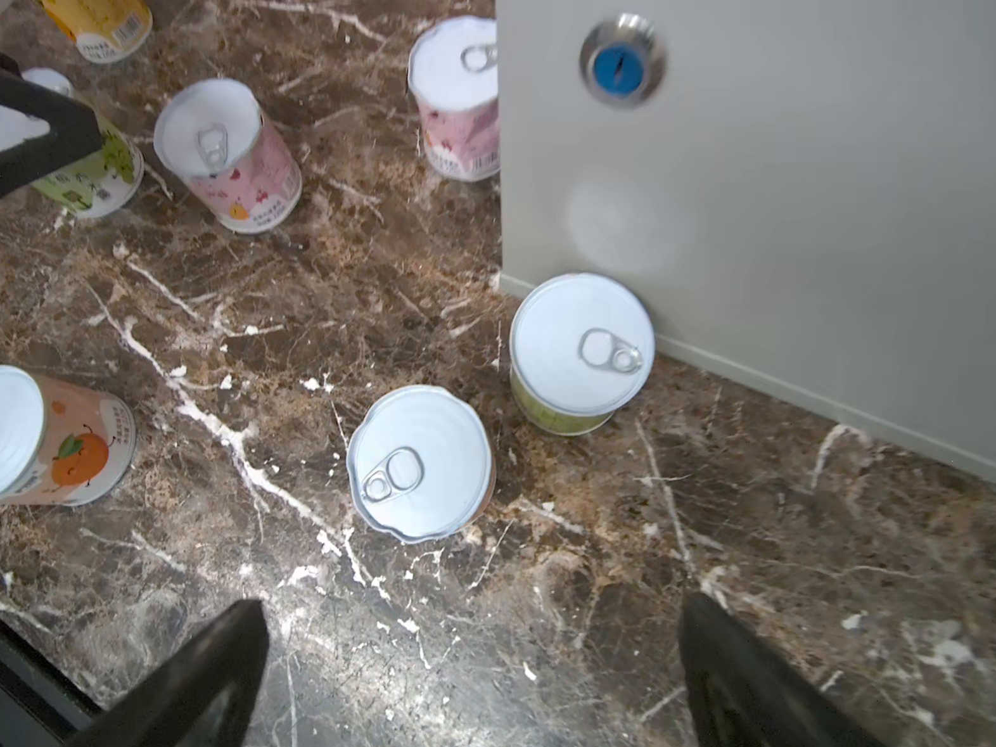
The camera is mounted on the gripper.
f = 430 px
Q1. Is the marble less than 400 mm from where the fingers end? Answer yes or no.
A1. yes

